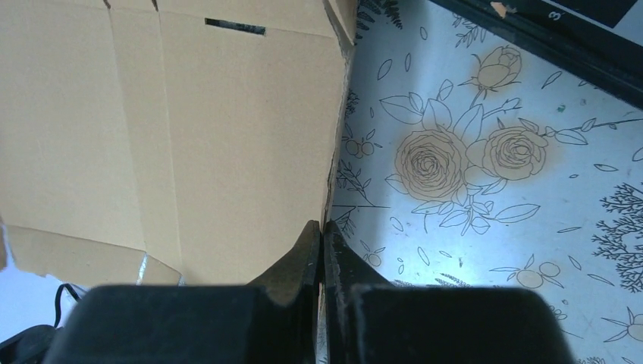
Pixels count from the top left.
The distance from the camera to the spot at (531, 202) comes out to 16 centimeters.
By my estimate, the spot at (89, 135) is 30 centimeters from the camera.
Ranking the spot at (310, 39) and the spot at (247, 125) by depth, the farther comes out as the spot at (247, 125).
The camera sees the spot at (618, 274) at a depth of 15 centimeters.
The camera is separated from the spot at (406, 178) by 19 centimeters.
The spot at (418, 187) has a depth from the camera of 19 centimeters.
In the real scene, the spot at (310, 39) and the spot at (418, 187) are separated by 10 centimeters, point to point.
